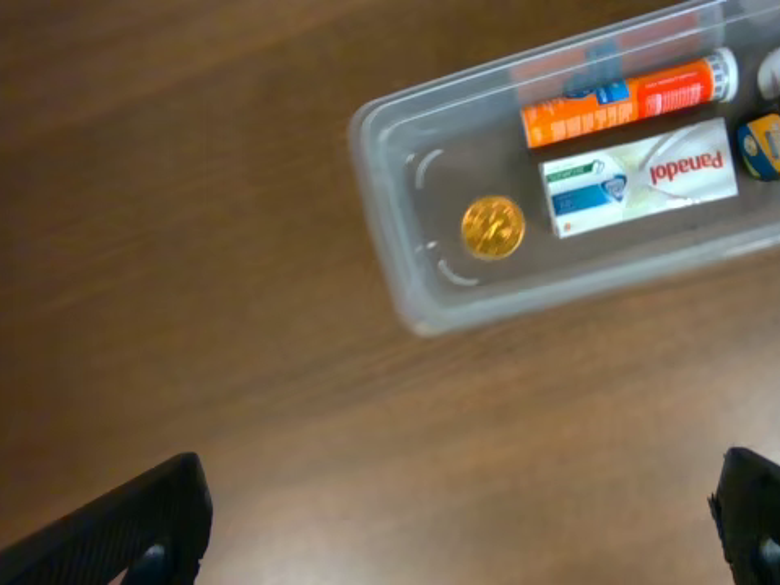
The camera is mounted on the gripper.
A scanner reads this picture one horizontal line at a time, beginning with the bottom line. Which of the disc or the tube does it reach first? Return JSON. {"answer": "the disc"}
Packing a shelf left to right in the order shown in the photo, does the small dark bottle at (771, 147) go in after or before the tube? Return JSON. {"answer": "after"}
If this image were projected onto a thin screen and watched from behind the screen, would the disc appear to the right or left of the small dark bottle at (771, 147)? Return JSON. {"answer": "right"}
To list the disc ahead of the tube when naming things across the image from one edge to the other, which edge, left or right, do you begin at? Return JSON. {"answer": "left"}
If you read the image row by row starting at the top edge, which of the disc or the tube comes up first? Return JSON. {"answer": "the tube"}
